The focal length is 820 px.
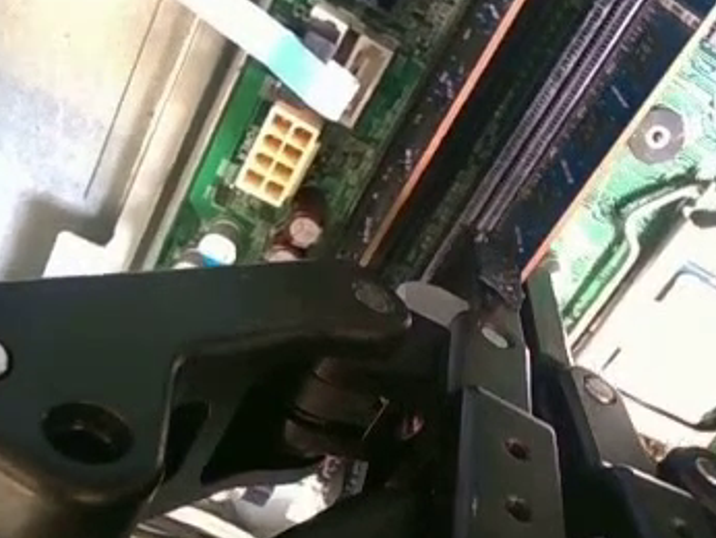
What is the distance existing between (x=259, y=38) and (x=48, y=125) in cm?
7.0

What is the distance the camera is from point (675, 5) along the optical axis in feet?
0.485

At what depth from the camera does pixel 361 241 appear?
16.9 cm

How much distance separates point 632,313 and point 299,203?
8.0cm

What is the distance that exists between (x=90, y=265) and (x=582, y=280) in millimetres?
115

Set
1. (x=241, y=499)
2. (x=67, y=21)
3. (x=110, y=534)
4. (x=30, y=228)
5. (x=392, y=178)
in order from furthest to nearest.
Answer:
(x=241, y=499)
(x=30, y=228)
(x=67, y=21)
(x=392, y=178)
(x=110, y=534)

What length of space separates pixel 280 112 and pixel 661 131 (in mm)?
78

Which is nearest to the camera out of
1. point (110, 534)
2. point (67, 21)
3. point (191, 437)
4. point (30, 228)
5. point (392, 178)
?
point (110, 534)

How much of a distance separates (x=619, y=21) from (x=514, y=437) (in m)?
0.095

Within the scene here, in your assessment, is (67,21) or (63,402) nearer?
(63,402)

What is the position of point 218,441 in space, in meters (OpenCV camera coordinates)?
(-0.016, 0.021, 0.099)

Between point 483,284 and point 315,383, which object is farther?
point 483,284

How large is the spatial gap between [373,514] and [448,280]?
0.262 feet

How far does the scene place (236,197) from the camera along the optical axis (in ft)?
0.582

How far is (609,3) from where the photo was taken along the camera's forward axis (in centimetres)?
15.2

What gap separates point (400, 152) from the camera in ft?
0.535

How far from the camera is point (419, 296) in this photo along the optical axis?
13.2 centimetres

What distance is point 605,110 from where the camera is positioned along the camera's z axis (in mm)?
158

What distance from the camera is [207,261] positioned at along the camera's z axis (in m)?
0.182

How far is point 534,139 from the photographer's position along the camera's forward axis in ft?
0.539

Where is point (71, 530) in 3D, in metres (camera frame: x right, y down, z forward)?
(-0.023, 0.021, 0.068)

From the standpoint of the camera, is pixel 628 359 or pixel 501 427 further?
pixel 628 359

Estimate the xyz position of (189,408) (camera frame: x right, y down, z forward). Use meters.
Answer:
(-0.018, 0.015, 0.092)
